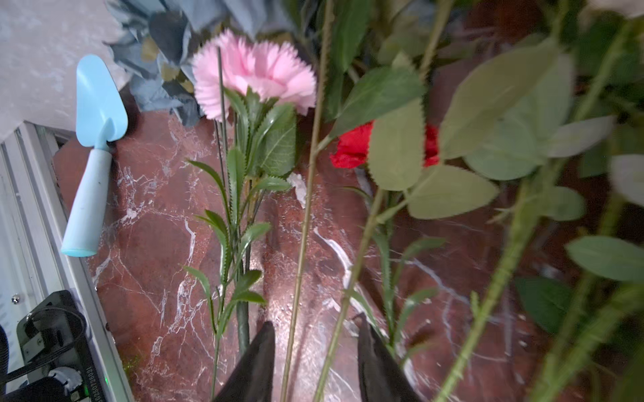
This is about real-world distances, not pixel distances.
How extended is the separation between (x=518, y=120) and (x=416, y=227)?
85 mm

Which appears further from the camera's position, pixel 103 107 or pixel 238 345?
pixel 103 107

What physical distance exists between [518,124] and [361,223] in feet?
0.369

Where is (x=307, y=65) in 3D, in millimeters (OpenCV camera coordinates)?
(-4, -74, 130)

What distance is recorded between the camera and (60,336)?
0.224 meters

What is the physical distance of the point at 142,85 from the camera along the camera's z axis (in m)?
0.188

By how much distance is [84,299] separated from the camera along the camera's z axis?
0.237 metres

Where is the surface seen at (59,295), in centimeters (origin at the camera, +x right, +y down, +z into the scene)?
(-26.6, 9.0, 23.6)

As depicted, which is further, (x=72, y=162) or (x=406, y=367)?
(x=72, y=162)

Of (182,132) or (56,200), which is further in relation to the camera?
(56,200)

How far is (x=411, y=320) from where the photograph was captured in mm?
165

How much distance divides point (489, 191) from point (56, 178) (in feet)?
1.456

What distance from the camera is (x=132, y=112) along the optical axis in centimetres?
25.2

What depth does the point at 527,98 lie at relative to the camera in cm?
13.4

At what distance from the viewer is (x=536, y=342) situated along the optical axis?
14.7cm

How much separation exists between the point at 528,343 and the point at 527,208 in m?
0.085

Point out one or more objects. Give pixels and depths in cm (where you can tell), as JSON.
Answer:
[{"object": "blue trowel", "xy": [98, 138], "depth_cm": 24.3}, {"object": "red flower", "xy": [351, 146]}, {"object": "marble table", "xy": [157, 243], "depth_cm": 22.5}, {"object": "pale pink carnation", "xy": [254, 79], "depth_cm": 12.0}]

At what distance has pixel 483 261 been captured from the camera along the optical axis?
15.9 centimetres
